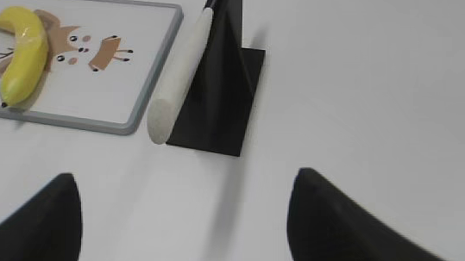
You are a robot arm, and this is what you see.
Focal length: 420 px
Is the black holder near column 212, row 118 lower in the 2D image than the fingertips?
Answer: No.
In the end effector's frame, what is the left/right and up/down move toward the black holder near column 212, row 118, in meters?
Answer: 0.030 m right; 0.093 m down.
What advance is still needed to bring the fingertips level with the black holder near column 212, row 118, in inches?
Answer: 10.4 in.
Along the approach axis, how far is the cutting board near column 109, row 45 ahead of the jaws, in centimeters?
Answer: 42.0 cm.
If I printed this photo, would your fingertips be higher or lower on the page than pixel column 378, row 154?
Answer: Lower.
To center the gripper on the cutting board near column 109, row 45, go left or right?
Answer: Left.
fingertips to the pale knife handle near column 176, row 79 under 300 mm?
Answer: Yes.
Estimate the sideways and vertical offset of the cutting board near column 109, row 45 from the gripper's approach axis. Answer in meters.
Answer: 0.088 m left; 0.063 m down.
